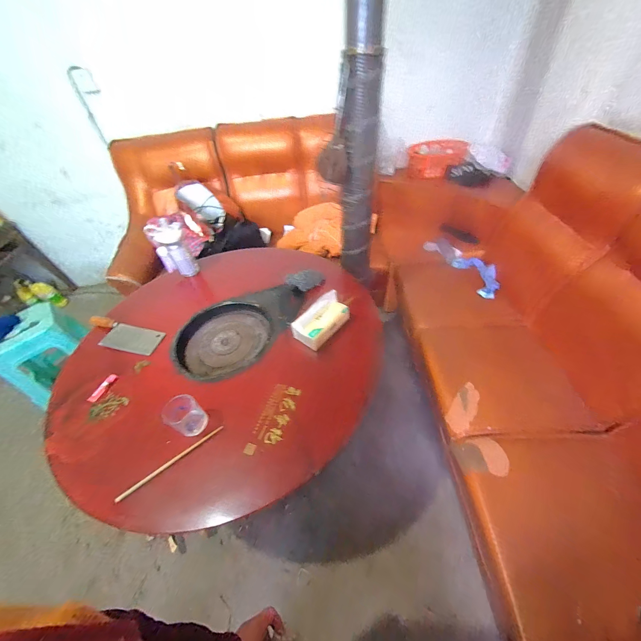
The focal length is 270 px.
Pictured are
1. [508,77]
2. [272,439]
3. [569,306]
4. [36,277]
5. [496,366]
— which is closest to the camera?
[272,439]

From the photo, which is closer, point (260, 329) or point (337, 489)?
point (260, 329)

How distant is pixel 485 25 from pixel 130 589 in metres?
2.71

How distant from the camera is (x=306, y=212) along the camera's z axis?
1617 mm

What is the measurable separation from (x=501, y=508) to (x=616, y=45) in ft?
5.41

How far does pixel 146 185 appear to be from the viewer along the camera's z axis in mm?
1431

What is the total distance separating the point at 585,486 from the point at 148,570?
1460 millimetres

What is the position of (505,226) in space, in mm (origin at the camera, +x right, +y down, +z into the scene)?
(849, -432, 1241)

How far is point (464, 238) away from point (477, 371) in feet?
2.23

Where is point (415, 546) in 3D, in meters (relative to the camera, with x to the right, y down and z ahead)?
(0.334, 0.799, 0.957)

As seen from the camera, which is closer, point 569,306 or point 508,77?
point 569,306

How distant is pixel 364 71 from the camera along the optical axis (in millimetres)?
721

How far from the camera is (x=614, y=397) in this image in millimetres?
822

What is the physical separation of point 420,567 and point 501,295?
3.614 feet

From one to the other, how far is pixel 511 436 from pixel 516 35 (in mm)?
1792

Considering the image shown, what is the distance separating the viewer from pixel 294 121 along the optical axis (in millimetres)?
1555

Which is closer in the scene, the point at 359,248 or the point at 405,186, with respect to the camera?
the point at 359,248

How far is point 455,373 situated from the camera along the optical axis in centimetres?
126.4

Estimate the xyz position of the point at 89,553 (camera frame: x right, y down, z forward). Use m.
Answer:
(-0.820, 0.826, 0.960)

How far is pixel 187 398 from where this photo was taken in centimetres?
62.3

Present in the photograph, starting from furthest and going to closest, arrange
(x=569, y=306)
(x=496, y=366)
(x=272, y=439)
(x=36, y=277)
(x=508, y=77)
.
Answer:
1. (x=36, y=277)
2. (x=508, y=77)
3. (x=496, y=366)
4. (x=569, y=306)
5. (x=272, y=439)

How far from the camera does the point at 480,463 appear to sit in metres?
0.79

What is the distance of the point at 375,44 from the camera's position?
694 mm
